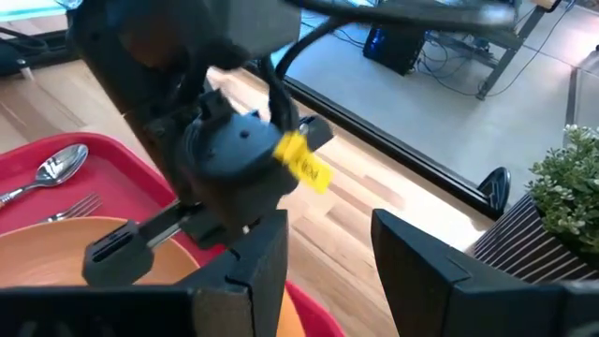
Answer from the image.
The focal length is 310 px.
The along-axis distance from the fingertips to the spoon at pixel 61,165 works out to 24.9 cm.
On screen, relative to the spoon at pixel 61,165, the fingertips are lower.
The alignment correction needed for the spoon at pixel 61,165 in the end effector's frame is 30.9 cm to the left and 6.7 cm down.
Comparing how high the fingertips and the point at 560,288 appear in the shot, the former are higher.
